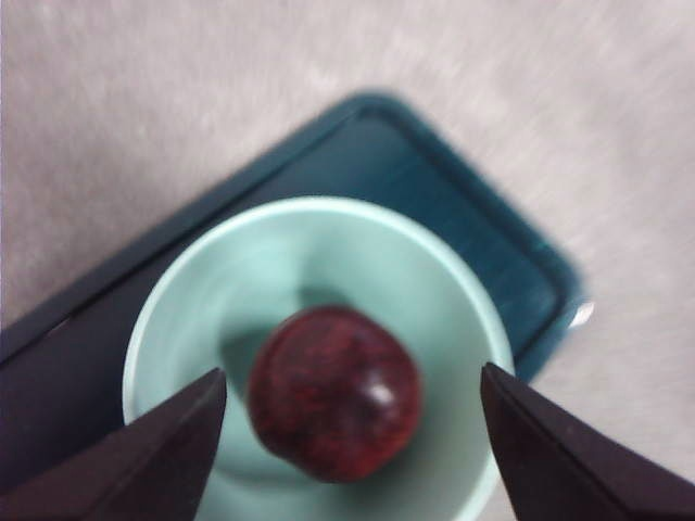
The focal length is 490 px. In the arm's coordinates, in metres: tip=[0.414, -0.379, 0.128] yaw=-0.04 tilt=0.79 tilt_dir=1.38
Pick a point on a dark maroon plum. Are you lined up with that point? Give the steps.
Dark maroon plum: at (335, 394)
Where the gripper would land if it went straight down: (344, 399)
Gap right in the image ≈ -0.003 m
Gap up in the image ≈ 0.001 m
Image right, in the arm's axes = (cos(yaw), sin(yaw)) = (cos(-0.04), sin(-0.04)) = (0.999, -0.040)
Image up, in the arm's axes = (-sin(yaw), cos(yaw)) = (0.040, 0.999)
Move = gap right × image right + gap up × image up = -0.003 × (0.999, -0.040) + 0.001 × (0.040, 0.999) = (-0.003, 0.001) m
Target = tip + move = (0.414, -0.379) + (-0.003, 0.001) = (0.411, -0.378) m
Length of the move = √((-0.003)² + 0.001²) = 0.003 m
Lined up (within 0.02 m)? 0.003 < 0.02, so yes
